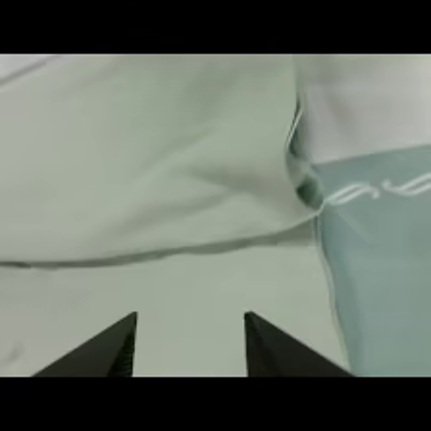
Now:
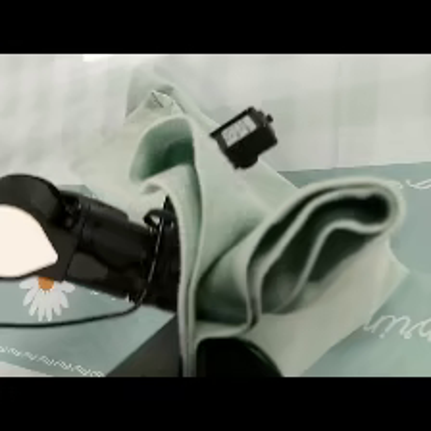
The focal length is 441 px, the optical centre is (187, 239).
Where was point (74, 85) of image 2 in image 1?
out of view
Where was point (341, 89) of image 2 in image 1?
[108, 106]
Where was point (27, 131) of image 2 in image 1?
out of view
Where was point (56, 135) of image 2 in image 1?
out of view
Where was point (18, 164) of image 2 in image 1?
out of view
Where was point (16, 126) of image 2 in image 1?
out of view
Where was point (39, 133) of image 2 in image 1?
out of view
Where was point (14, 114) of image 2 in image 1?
out of view
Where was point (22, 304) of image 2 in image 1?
out of view
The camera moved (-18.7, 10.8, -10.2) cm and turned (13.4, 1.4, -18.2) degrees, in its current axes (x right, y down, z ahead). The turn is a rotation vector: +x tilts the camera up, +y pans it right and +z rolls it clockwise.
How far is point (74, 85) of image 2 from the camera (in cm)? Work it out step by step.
Same point in image 1: out of view, so can't triangulate
Estimated depth ≈ 62.9 cm
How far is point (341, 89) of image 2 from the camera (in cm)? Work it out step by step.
Same point in image 1: (108, 106)
Lens distortion: small
Without the rotation = (108, 106) rotated by (-13.4, -1.4, 18.2) degrees = (129, 192)
Disparity in x = 129 - 341 = -212 px
Pixels from centre = 129 - 187 = -58 px
Depth = (focal length · move right - pixels from centre · move ahead) / disparity = (441 · (-18.7) - (-58) · (-10.2)) / (-212) = (-8246.7 - 591.6) / (-212) = -8838.3 / (-212) = 41.7 cm
